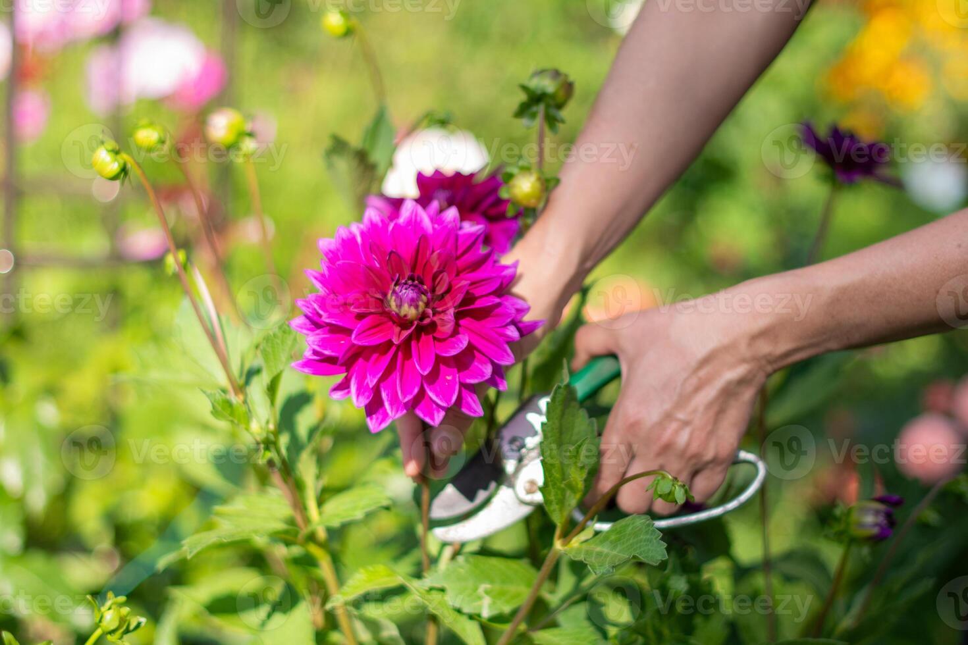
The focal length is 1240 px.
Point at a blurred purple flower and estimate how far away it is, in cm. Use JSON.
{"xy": [465, 201], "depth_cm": 75.8}
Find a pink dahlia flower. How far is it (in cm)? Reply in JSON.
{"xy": [411, 315], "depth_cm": 65.7}
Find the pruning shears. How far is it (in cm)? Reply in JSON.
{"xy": [523, 475], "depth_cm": 74.5}
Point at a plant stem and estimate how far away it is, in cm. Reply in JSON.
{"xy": [184, 278], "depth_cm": 71.9}
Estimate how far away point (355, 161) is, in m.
0.782
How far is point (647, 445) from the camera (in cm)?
73.5
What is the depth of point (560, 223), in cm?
77.6
